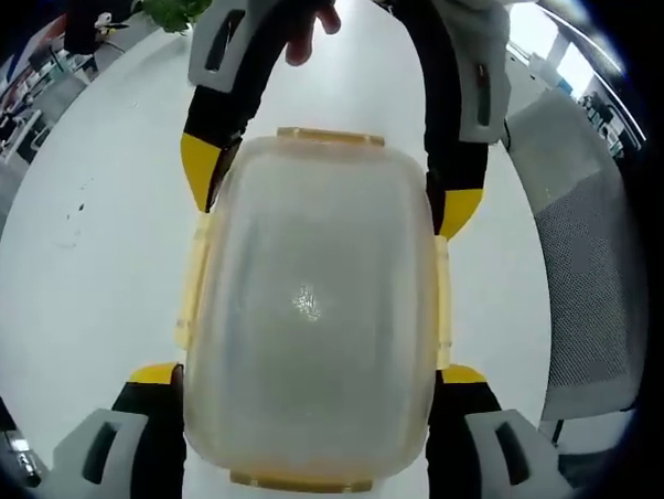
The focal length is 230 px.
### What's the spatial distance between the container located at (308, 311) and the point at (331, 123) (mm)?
186 mm

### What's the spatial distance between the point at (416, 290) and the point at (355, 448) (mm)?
114 mm

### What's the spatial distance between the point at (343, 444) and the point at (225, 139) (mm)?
177 mm

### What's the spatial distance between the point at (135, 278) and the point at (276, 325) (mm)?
131 mm

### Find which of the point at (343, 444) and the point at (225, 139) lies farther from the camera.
The point at (343, 444)

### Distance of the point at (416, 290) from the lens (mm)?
151 mm

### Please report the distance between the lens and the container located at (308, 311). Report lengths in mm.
144 mm

